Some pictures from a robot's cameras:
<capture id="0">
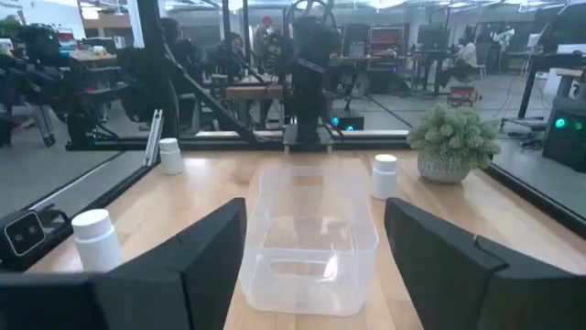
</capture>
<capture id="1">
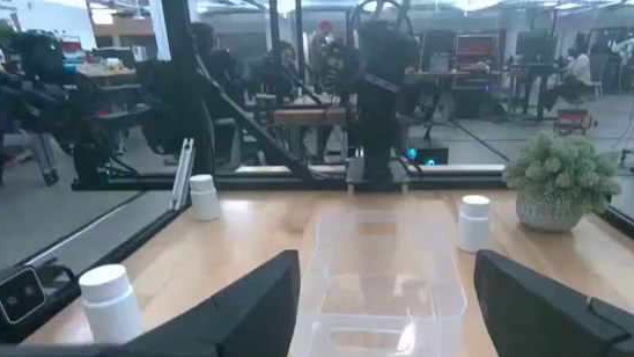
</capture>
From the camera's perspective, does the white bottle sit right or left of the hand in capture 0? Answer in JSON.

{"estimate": "left"}

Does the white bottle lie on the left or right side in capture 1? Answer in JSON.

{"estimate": "left"}

